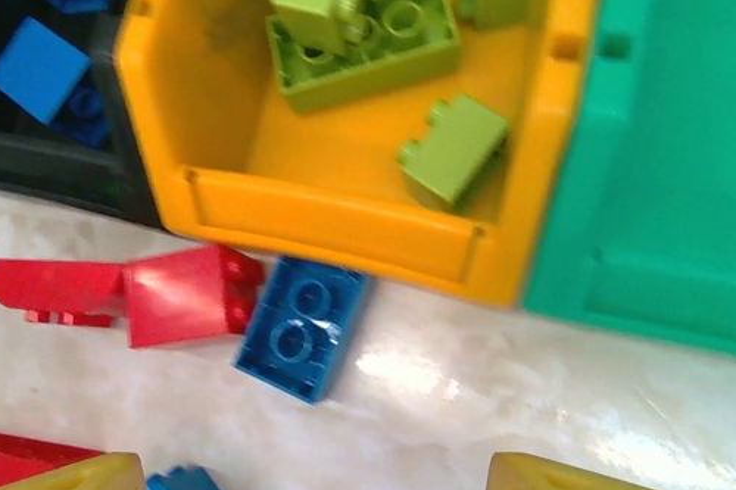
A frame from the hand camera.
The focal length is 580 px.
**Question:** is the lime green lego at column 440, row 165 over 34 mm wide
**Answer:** No.

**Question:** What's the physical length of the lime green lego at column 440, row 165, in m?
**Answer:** ~0.035 m.

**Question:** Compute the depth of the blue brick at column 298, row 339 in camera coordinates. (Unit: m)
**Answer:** ~0.203 m.

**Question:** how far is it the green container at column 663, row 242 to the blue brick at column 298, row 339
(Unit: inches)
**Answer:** ~4.8 in.

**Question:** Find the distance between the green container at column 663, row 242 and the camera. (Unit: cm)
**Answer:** ~18.3 cm.

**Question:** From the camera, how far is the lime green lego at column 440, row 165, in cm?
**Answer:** ~17.9 cm.

